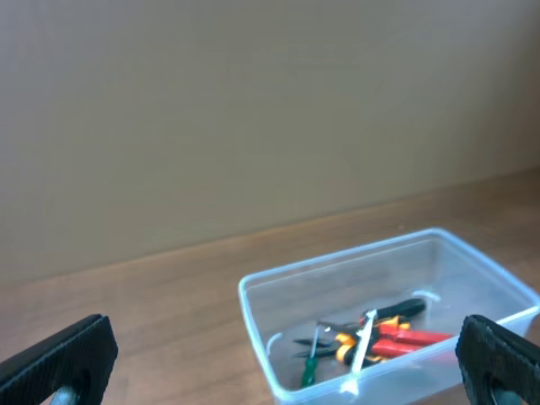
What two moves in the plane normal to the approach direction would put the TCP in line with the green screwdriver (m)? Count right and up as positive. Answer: (0.028, -0.291)
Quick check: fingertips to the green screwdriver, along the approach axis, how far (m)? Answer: 0.239
